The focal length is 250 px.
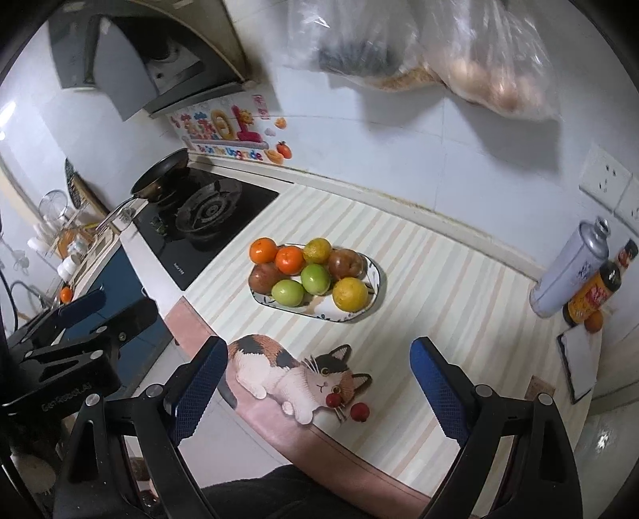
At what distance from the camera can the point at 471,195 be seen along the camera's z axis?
1.300ft

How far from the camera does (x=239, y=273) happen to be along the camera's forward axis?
1.910 ft

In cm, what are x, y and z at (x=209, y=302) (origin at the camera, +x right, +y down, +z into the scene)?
(-26.3, 7.4, 55.4)

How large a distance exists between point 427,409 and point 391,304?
211 mm

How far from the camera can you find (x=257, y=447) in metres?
0.98

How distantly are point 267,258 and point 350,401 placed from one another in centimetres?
32.5

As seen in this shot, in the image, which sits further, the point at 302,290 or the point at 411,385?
the point at 302,290

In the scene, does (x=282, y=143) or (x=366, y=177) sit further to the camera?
(x=282, y=143)

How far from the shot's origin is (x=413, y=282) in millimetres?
468

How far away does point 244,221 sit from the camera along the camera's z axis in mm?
684

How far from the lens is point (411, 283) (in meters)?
0.47

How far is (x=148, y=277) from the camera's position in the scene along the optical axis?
0.67m

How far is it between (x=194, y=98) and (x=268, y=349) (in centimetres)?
70.2

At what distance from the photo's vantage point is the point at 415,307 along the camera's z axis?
0.44 m

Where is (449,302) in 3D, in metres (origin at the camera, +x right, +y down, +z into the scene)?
(0.253, 0.059, 0.427)

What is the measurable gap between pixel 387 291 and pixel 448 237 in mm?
202

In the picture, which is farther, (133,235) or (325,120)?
(133,235)

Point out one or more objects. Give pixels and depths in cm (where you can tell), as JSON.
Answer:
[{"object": "small red fruit", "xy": [360, 411], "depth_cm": 34.3}, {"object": "oval patterned plate", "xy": [378, 276], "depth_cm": 46.2}, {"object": "notepad", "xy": [579, 365]}]
